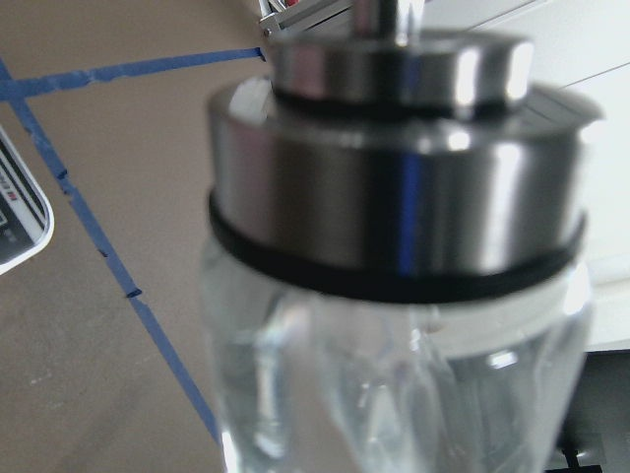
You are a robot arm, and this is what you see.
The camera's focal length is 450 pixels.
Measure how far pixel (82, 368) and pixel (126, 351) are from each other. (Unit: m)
0.030 m.
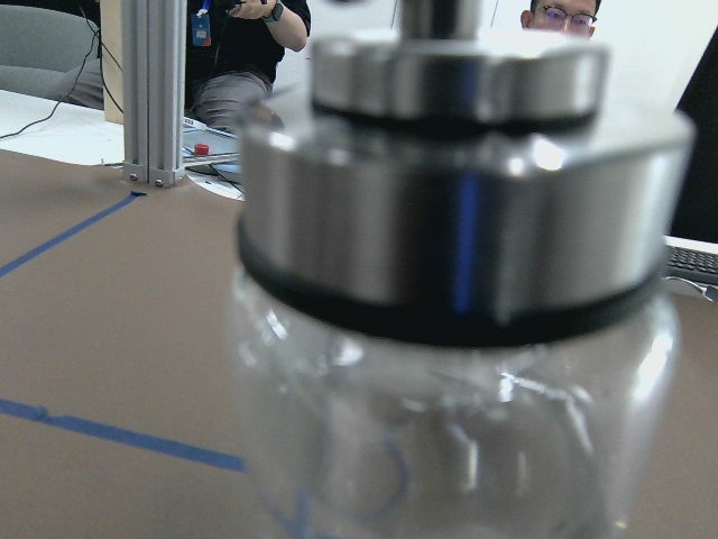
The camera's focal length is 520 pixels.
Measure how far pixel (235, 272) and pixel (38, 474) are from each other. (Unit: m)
0.251 m.
